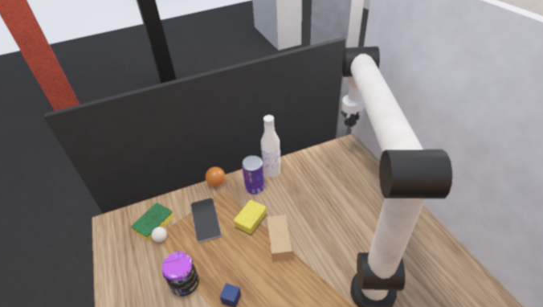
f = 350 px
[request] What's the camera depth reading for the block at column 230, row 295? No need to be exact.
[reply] approx. 85 centimetres
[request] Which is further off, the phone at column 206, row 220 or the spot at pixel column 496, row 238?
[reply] the phone at column 206, row 220
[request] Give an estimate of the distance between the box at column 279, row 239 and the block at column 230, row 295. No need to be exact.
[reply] approx. 20 centimetres
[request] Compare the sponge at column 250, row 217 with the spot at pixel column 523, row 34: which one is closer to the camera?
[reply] the spot at pixel column 523, row 34
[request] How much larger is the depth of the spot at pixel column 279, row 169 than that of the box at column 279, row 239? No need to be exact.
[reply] approx. 24 centimetres
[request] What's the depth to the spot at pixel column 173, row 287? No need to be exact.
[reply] approx. 85 centimetres
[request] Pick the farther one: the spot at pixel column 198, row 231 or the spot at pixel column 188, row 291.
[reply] the spot at pixel column 198, row 231
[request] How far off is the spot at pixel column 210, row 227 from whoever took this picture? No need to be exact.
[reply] approx. 104 centimetres
